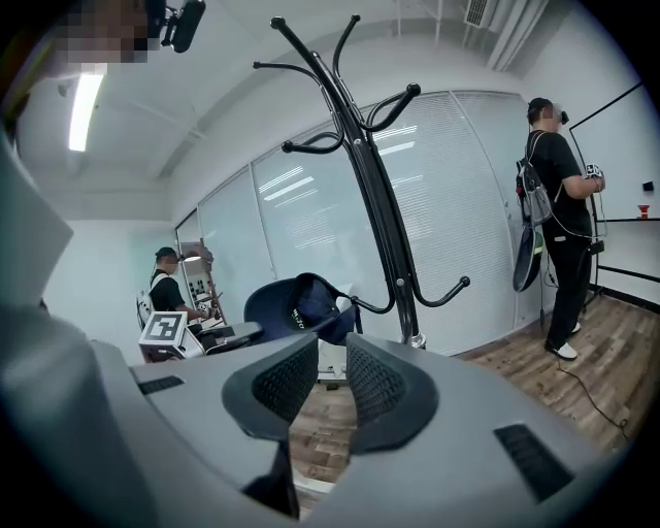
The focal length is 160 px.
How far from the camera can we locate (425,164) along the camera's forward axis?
96.6cm

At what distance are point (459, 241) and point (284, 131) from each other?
1.823 metres

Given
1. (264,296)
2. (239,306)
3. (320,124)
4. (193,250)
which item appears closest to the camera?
(264,296)

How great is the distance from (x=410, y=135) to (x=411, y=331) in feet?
4.661

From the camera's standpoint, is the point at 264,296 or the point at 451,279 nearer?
the point at 264,296

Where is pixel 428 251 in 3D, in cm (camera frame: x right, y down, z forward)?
(71.9, -7.1, 104.3)

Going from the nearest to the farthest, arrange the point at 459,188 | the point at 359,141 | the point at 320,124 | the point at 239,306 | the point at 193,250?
the point at 359,141, the point at 459,188, the point at 320,124, the point at 239,306, the point at 193,250

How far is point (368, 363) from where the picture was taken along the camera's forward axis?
79mm

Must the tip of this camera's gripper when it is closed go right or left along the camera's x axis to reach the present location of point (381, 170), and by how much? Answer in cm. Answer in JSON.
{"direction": "right", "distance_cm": 8.9}

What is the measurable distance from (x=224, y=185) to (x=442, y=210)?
7.267 ft

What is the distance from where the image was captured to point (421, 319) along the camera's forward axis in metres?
1.112

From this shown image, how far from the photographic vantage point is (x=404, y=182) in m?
1.033

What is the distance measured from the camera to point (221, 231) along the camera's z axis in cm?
160.1

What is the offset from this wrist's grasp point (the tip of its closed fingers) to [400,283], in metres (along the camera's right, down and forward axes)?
(0.113, -0.019, 0.120)

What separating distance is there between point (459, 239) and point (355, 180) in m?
0.914

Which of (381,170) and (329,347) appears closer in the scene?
(381,170)

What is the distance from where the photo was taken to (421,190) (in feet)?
3.298

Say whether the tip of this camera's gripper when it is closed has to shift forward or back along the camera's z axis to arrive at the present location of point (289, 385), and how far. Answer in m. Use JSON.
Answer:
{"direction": "back", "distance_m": 0.034}

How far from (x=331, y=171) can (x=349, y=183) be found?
0.185 m

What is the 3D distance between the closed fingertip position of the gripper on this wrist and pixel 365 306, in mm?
238

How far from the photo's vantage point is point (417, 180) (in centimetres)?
100.5

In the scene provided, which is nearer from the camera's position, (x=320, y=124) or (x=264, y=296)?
(x=264, y=296)

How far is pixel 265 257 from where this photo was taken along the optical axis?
1.439 m

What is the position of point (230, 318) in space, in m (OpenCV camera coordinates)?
(-1.275, 0.728, 1.707)

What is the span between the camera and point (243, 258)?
152.6cm

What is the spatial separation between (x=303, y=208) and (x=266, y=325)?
3.842 ft

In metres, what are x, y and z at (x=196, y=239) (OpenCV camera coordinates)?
(-1.966, -0.306, 1.848)
